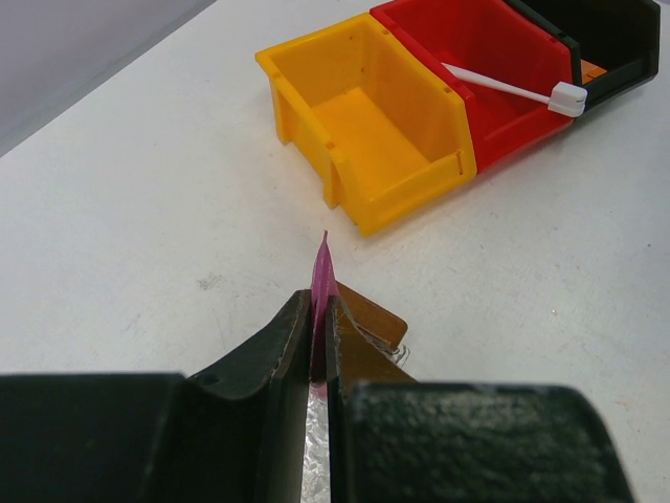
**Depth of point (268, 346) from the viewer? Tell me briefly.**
Point (268, 346) lies at roughly 9.4 centimeters from the camera.

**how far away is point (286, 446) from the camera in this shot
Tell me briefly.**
From the lens, point (286, 446) is about 6.5 centimeters away.

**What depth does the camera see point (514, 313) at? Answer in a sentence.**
Relative to the camera, point (514, 313) sits at a depth of 32.9 centimeters.

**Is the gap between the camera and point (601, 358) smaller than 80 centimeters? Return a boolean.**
True

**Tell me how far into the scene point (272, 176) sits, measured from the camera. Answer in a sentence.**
From the viewpoint of this photo, point (272, 176) is 39.1 centimeters away.

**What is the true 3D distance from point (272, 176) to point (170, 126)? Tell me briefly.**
The distance from point (272, 176) to point (170, 126) is 12.7 centimeters.

